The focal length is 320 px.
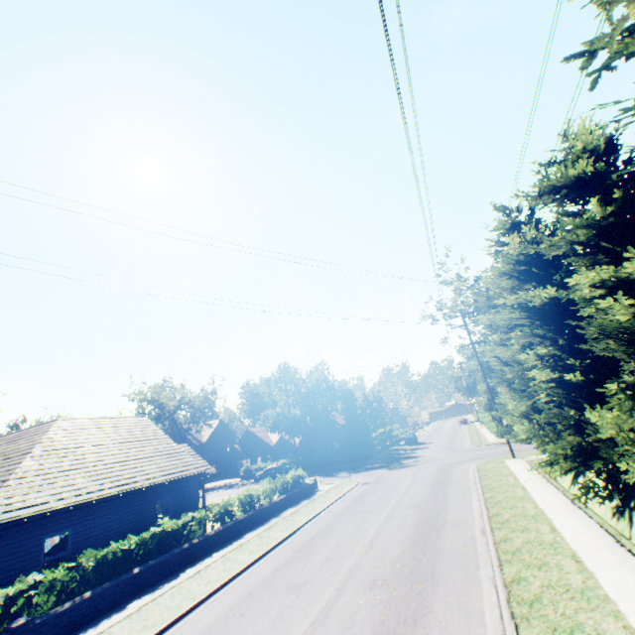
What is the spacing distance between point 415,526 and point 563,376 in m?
8.30

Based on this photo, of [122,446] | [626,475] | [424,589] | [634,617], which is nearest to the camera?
[634,617]

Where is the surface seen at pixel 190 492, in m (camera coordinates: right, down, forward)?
(-7.45, 10.32, 18.70)

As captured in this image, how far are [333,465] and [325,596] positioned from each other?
3464cm

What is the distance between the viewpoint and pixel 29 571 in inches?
452

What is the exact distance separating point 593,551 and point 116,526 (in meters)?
17.9

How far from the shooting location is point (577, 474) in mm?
13891

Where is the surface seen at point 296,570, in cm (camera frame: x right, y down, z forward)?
(-75, 891, 1120)

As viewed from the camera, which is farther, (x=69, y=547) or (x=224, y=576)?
(x=69, y=547)

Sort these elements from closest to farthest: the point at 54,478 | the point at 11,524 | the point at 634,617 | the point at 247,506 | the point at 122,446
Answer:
the point at 634,617
the point at 11,524
the point at 54,478
the point at 122,446
the point at 247,506

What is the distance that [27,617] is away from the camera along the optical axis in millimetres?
8961

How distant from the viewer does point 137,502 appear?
1572 centimetres

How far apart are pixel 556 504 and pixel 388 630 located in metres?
9.27

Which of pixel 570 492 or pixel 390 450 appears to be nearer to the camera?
pixel 570 492

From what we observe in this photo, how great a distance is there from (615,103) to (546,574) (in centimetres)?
986

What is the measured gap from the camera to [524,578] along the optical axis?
773 centimetres

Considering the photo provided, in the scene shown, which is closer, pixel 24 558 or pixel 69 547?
pixel 24 558

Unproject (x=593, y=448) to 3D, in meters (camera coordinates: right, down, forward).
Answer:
(8.71, 4.14, 10.01)

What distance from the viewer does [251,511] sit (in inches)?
730

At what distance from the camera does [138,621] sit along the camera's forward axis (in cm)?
946

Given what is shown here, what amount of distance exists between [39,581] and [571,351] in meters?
19.8

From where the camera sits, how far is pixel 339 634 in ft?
23.6

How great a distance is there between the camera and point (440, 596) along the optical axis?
25.9 ft
